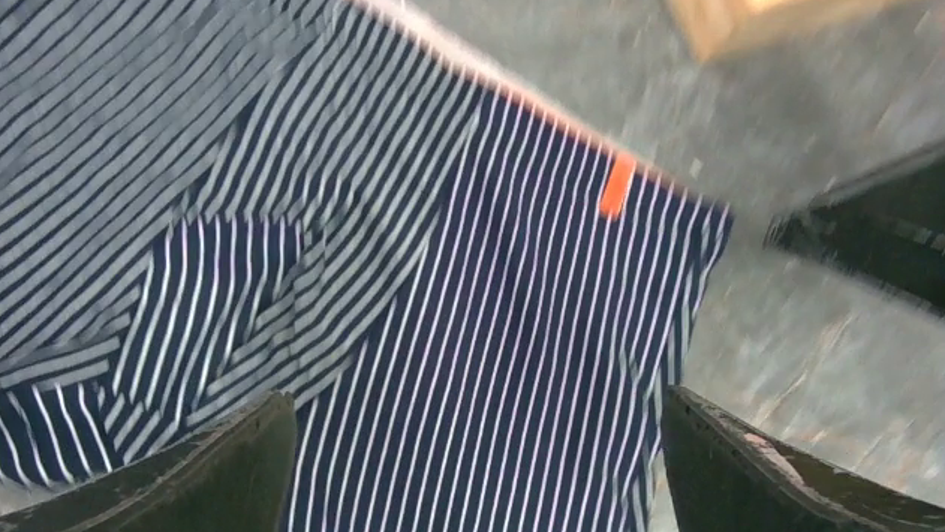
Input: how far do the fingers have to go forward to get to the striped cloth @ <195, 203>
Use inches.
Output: 5.2 inches more.
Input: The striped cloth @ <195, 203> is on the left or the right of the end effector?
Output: Pretty sure it's left.
